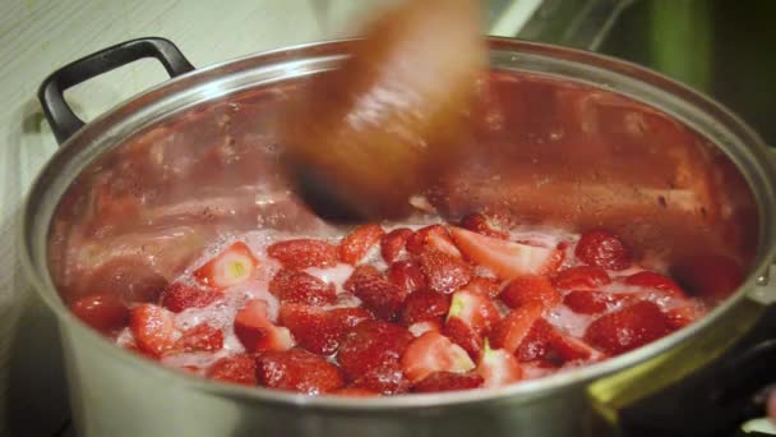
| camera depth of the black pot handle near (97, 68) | 22.7in |
